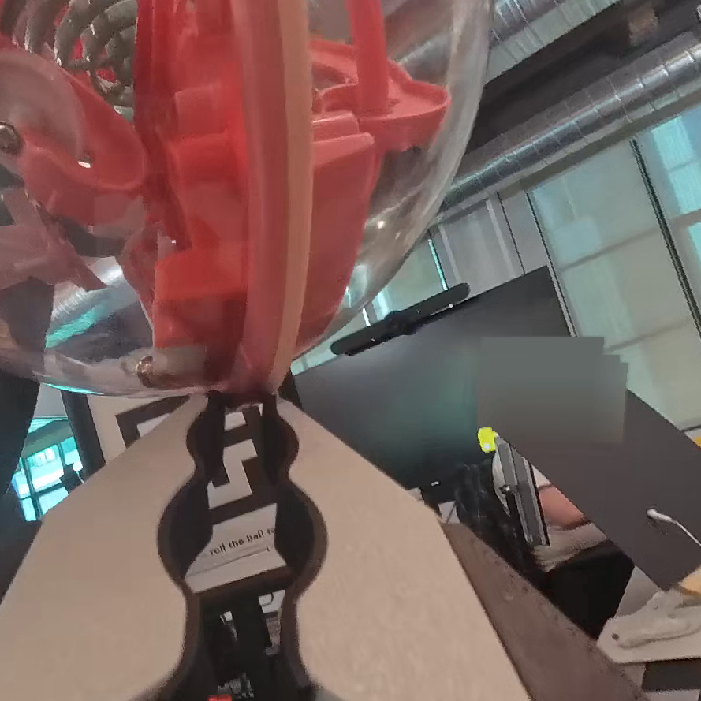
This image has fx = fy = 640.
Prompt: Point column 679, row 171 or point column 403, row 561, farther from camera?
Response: Point column 679, row 171, by depth.

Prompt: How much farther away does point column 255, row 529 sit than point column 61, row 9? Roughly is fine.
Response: About 56 cm further away.

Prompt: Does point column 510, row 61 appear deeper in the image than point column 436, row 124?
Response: Yep

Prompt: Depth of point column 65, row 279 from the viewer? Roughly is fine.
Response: That's 11 cm.

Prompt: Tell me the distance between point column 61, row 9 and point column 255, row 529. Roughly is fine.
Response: It comes to 61 cm.

